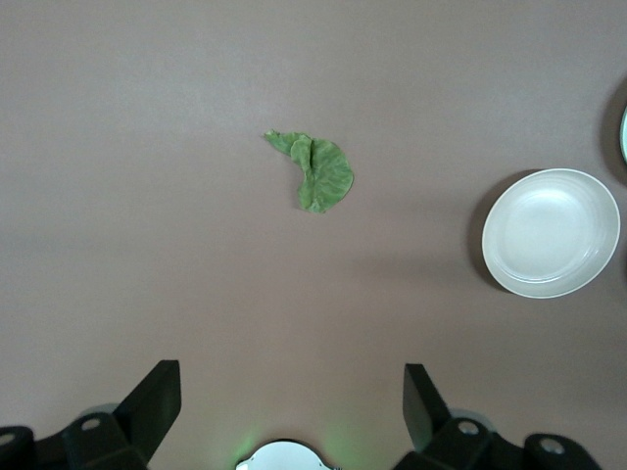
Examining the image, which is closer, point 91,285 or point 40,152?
point 40,152

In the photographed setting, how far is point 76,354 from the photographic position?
66.6 cm

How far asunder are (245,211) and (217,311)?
0.584ft

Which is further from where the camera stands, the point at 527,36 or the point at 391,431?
the point at 391,431

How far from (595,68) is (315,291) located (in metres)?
0.513

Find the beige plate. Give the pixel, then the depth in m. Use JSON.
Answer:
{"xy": [550, 231], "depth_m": 0.570}

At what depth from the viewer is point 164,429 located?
0.448 feet

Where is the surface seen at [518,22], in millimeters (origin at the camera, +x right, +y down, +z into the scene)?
(275, -296, 512)

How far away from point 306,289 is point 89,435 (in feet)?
1.704

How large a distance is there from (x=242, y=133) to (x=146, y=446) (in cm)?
49.8

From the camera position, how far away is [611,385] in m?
0.635

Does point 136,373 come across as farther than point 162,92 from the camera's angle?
Yes

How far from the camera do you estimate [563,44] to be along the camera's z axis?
0.516 metres

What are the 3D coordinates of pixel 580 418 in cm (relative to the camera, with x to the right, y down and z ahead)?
(45.7, 31.1, 65.3)

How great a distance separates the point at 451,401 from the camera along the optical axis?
658 mm

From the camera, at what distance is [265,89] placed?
1.795 feet

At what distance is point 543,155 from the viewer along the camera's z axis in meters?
0.552

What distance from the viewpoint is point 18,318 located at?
25.71 inches
